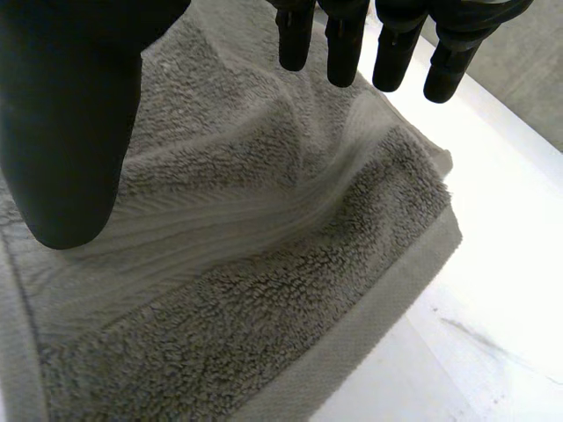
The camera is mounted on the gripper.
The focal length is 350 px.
Input: What depth would a depth sensor at the camera report for the spot at pixel <508, 316> (centimetres)?
Output: 21.8
Input: Depth estimate for the spot at pixel <449, 374>, please. [centimetres]
Output: 17.0
Input: In the actual world, the spot at pixel <500, 336> is how far from the spot at pixel <460, 365> (centimetres)?
Output: 4.5
Input: Find the depth of the spot at pixel <500, 336>. [centimetres]
Output: 20.2
